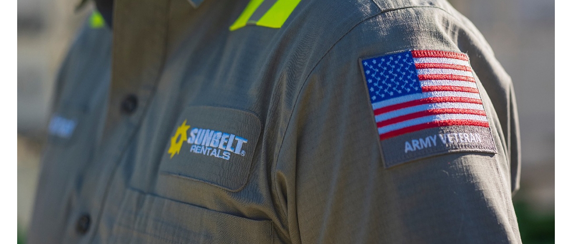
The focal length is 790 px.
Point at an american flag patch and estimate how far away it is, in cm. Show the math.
Location: (427, 102)
Endpoints: (361, 62), (495, 148)
Apparent size = sqrt((495 - 361)**2 + (148 - 62)**2) = 159 px
True size ~ 11.4 cm
Distance from the camera = focal length * true size / apparent size = 790 * 11.4 / 159 = 56.6 cm
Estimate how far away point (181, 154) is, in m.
0.650
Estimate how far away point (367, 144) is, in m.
0.555
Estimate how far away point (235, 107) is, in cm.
62.6
